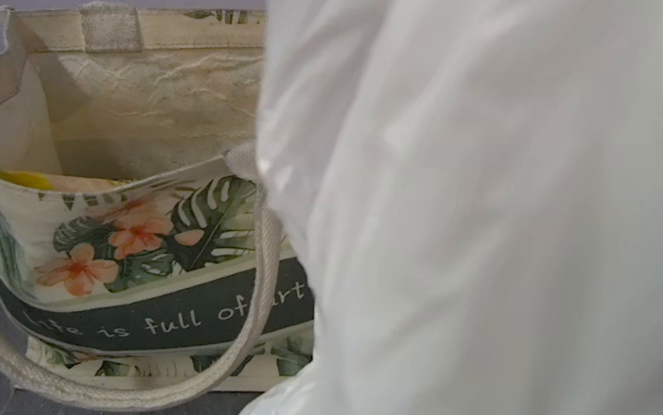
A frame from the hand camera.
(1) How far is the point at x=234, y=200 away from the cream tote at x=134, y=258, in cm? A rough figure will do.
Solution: They're about 7 centimeters apart.
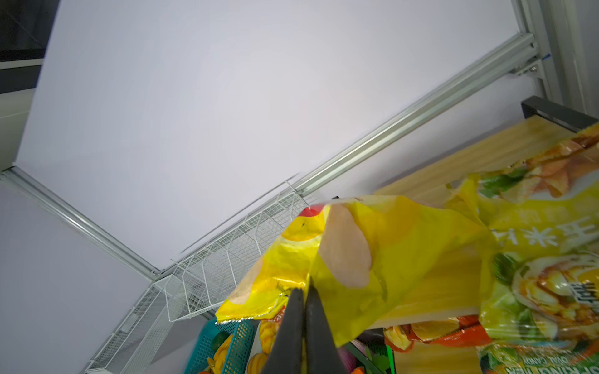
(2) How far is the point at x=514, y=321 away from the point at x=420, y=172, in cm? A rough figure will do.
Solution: They're about 21 centimeters apart.
